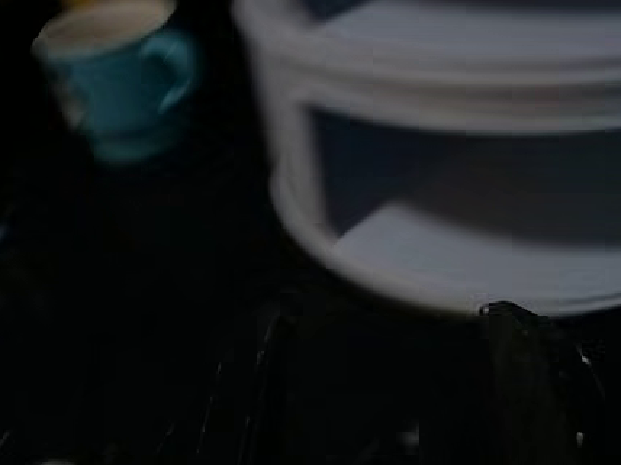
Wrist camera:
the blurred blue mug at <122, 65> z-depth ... 354 mm.
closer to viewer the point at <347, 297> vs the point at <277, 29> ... The point at <277, 29>.
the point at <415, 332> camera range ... 249 mm.
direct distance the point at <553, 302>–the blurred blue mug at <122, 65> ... 273 mm.
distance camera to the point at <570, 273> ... 241 mm.
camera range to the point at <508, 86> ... 178 mm.
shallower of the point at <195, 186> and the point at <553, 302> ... The point at <553, 302>.
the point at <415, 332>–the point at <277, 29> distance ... 134 mm.
